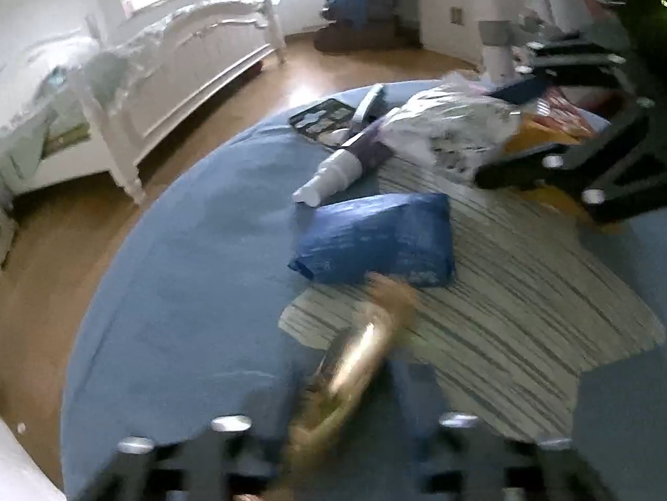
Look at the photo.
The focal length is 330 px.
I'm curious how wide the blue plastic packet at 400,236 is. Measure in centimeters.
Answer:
~3.5cm
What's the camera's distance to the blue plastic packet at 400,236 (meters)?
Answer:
~0.138m
